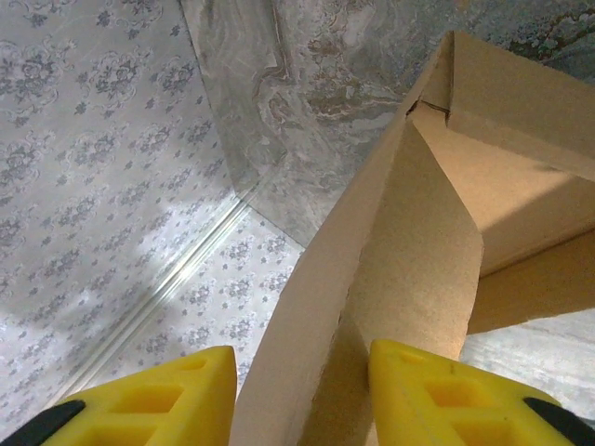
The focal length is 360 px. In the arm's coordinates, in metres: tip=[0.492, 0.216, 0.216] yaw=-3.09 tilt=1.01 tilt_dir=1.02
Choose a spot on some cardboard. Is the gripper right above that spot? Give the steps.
Cardboard: at (424, 186)
Where the gripper would land: (358, 293)
Gap right in the image: about -0.006 m (measured parallel to the ground, though from here the point appears right of the landing spot)
Gap up in the image: about -0.016 m (measured parallel to the ground, though from here the point appears above the landing spot)
Image right, in the arm's axes = (cos(yaw), sin(yaw)) = (cos(-3.09), sin(-3.09)) = (-0.999, -0.052)
Image up, in the arm's axes = (-sin(yaw), cos(yaw)) = (0.052, -0.999)
Move = gap right * image right + gap up * image up = -0.006 * (-0.999, -0.052) + (-0.016) * (0.052, -0.999) = (0.005, 0.016) m
New position = tip + move = (0.492, 0.216) + (0.005, 0.016) = (0.497, 0.232) m
Distance to move = sqrt(0.005^2 + 0.016^2) = 0.017 m
Lined up (within 0.02 m)? 0.017 < 0.02, so yes
